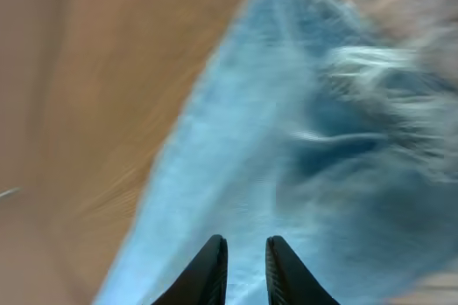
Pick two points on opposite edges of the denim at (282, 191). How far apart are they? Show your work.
Physical size: about 16.3 cm
Endpoints: (173, 131), (429, 273)
Size in pixels = sqrt((429 - 173)^2 + (273 - 131)^2) = 293 px
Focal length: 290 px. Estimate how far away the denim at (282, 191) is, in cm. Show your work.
Distance from the camera = focal length * physical size / size in pixels = 290 * 16.3 / 293 = 16.1 cm
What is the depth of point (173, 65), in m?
0.177
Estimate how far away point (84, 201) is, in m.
0.388
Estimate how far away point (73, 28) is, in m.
0.247
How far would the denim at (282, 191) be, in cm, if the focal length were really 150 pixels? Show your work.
Distance from the camera = focal length * physical size / size in pixels = 150 * 16.3 / 293 = 8.3 cm
